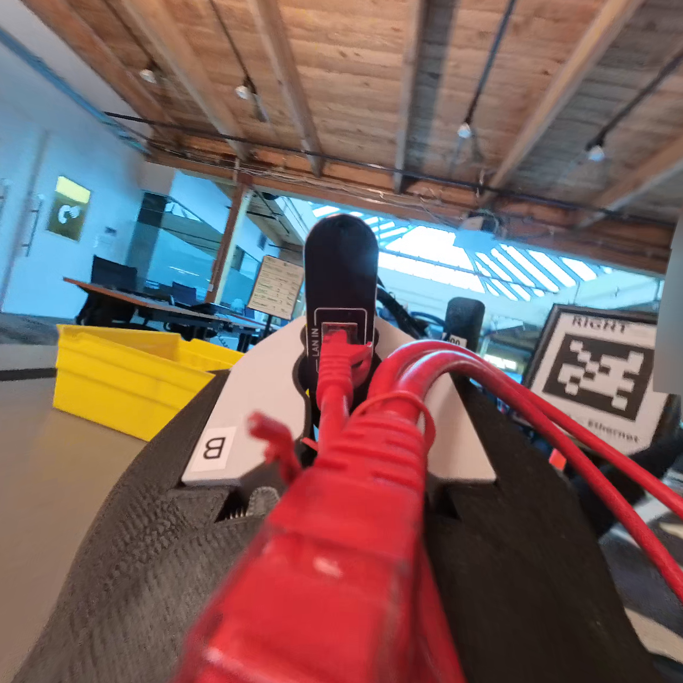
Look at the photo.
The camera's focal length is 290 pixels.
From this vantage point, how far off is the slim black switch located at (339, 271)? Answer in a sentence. The slim black switch located at (339, 271) has a depth from the camera of 0.090 metres.
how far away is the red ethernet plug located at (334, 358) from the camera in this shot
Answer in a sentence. Judging by eye, the red ethernet plug located at (334, 358) is 0.086 metres from the camera.
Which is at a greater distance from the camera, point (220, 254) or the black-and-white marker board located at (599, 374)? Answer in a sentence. Between point (220, 254) and the black-and-white marker board located at (599, 374), the more distant from the lens is point (220, 254).
